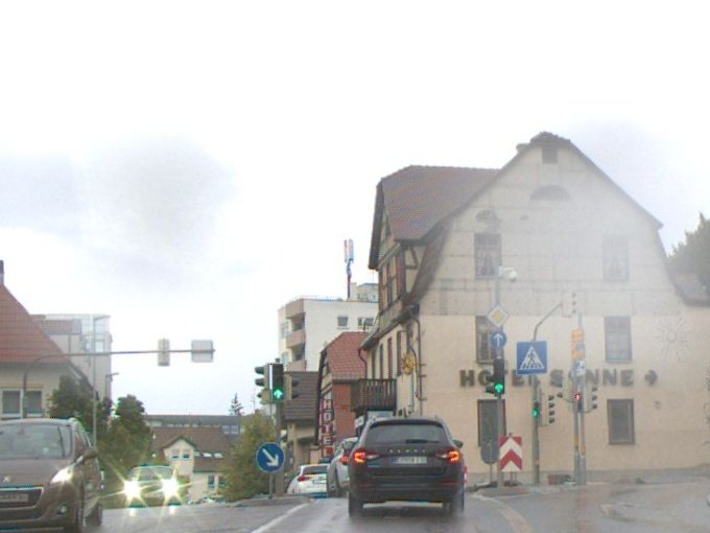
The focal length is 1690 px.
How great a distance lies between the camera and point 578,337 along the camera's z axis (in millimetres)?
54228

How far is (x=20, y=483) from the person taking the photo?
934 inches

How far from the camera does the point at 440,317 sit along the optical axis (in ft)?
208

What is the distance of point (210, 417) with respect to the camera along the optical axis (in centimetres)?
3516

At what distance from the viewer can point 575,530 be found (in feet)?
128

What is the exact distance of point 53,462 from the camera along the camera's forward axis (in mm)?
24402

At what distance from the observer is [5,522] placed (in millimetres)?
23684

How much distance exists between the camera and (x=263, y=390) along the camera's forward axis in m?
39.5
